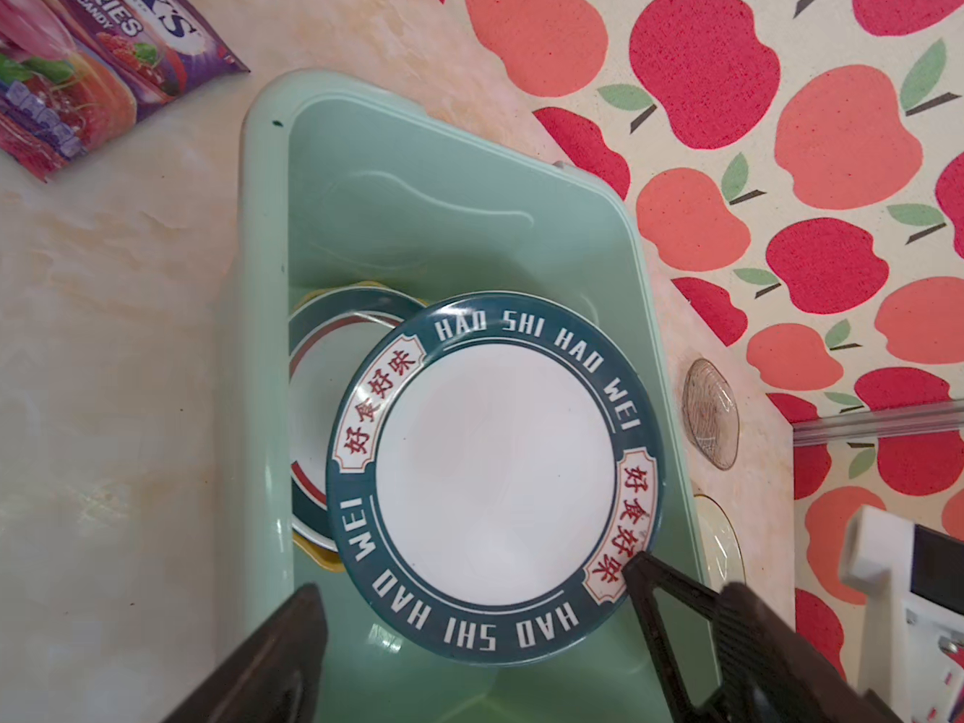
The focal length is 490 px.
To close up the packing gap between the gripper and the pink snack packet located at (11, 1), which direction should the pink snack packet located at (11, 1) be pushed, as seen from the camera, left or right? right
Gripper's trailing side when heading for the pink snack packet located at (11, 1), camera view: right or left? right
